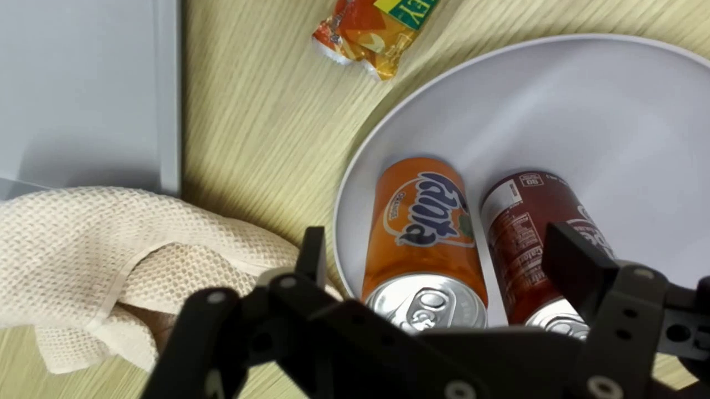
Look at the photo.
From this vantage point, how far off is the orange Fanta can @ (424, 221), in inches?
8 in

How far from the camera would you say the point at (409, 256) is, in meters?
0.18 m

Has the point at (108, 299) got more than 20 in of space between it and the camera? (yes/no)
no

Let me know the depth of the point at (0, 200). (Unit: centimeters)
28 cm

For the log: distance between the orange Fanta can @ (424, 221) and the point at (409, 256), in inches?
1 in

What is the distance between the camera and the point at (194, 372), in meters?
0.08 m

